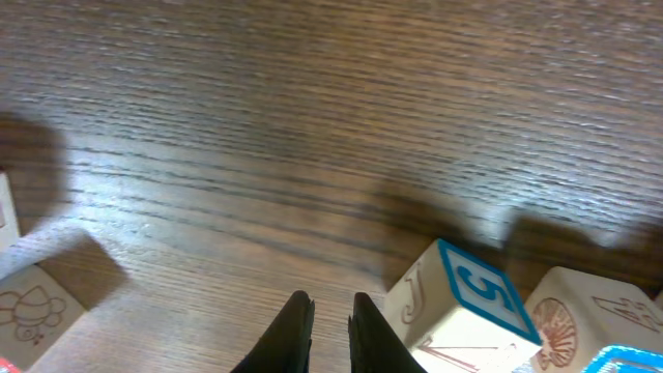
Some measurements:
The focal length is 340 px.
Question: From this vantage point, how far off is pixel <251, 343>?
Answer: 143 mm

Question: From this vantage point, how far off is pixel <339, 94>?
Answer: 94 mm

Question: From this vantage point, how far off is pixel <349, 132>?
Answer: 98 mm

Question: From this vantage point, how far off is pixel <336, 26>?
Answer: 86 mm

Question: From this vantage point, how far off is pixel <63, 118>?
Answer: 106 mm

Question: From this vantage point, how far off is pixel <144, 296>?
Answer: 138 mm

